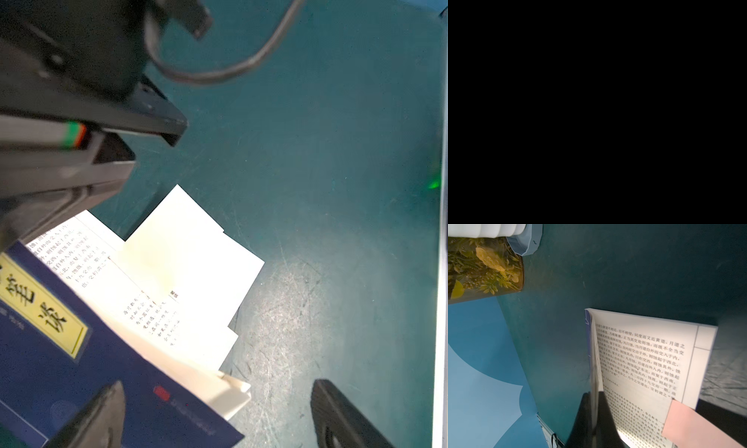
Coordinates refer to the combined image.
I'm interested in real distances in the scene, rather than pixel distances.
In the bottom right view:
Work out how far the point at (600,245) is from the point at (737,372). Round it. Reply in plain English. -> Between the point at (600,245) and the point at (737,372), the distance is 6 inches.
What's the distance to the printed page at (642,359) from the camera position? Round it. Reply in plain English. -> From the viewpoint of this photo, the printed page at (642,359) is 5 inches away.
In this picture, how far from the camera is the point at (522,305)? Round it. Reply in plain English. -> The range from the camera to the point at (522,305) is 13 inches.
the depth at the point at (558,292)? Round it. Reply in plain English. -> The z-distance from the camera to the point at (558,292) is 8 inches.
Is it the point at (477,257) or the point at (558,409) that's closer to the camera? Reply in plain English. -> Measured from the camera, the closer of the point at (477,257) and the point at (558,409) is the point at (477,257).
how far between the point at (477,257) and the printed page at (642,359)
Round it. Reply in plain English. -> The distance of the point at (477,257) from the printed page at (642,359) is about 13 inches.
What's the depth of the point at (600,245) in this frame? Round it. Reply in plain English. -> The picture puts the point at (600,245) at a depth of 5 inches.
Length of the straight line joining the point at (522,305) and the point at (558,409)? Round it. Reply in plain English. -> distance from the point at (522,305) to the point at (558,409) is roughly 12 inches
